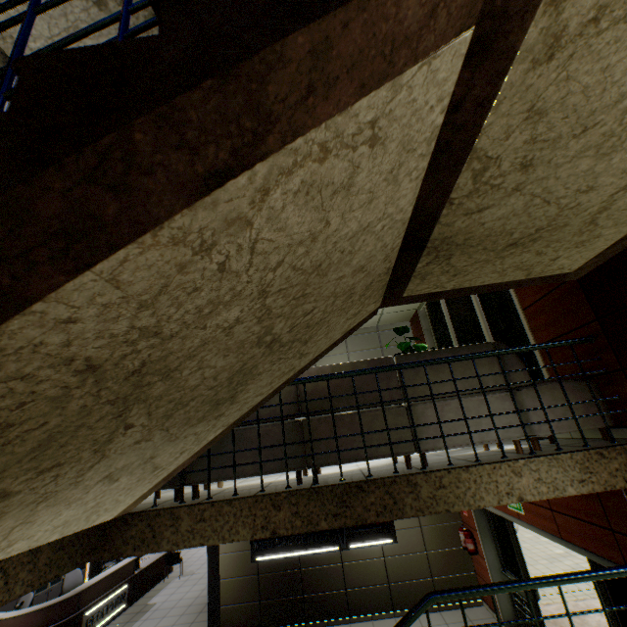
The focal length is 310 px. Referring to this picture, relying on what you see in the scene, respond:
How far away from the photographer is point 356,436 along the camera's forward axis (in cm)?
309

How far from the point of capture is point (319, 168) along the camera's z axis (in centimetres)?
101

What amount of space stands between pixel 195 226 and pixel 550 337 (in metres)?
4.33

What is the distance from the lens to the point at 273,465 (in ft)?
9.98

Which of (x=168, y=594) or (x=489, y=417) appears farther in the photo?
(x=168, y=594)

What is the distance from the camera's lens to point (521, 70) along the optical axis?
1178 mm

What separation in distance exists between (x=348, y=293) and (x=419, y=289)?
1129 millimetres

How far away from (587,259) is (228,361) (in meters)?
3.23

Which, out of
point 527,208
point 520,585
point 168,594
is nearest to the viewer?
point 527,208

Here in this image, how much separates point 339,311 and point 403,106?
145 cm

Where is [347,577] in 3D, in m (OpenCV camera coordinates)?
(0.79, 6.16, 7.32)

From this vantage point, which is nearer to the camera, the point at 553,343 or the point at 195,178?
the point at 195,178

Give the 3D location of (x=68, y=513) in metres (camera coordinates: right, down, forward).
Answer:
(-1.44, 1.17, 1.84)

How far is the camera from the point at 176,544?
256 centimetres

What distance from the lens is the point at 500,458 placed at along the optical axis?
2820mm

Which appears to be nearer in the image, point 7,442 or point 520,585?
point 7,442

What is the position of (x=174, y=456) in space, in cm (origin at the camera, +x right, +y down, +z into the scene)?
(-105, 108, 237)

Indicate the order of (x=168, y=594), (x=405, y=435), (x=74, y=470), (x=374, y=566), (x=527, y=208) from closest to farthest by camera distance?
1. (x=74, y=470)
2. (x=527, y=208)
3. (x=405, y=435)
4. (x=374, y=566)
5. (x=168, y=594)

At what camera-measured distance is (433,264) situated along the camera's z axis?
2527 mm

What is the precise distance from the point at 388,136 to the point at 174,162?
77 centimetres

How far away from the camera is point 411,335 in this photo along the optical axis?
30.6 feet

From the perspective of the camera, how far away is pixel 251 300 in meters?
1.35

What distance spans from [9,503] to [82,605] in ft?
33.4
